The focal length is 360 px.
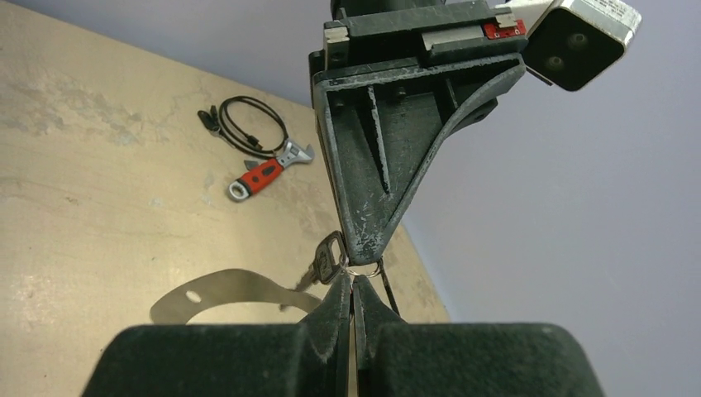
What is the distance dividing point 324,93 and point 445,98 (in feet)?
0.189

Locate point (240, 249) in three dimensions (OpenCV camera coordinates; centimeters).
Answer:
(-16.5, 6.5, 50.9)

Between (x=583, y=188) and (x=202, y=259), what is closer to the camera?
(x=202, y=259)

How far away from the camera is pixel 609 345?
1.866ft

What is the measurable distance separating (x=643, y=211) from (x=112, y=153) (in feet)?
2.570

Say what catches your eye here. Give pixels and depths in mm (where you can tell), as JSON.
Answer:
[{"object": "small silver split ring", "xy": [364, 269]}, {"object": "red-handled wrench", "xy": [266, 172], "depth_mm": 619}, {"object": "key", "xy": [331, 252]}, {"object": "coiled black cable", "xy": [244, 124]}]

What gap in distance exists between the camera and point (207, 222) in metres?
0.500

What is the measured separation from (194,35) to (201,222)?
39.4cm

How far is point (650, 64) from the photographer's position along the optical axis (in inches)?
22.39

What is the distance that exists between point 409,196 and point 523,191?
601 mm

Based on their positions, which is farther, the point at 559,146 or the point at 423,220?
the point at 423,220

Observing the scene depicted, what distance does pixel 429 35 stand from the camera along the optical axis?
0.158m

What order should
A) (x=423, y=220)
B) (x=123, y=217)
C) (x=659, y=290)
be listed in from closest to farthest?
(x=123, y=217)
(x=659, y=290)
(x=423, y=220)

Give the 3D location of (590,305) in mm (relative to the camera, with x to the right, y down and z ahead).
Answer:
(390, 171, 593)

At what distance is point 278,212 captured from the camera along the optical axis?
0.600 metres

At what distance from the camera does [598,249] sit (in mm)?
593

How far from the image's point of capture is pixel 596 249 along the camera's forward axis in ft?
1.952

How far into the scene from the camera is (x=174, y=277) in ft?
1.396
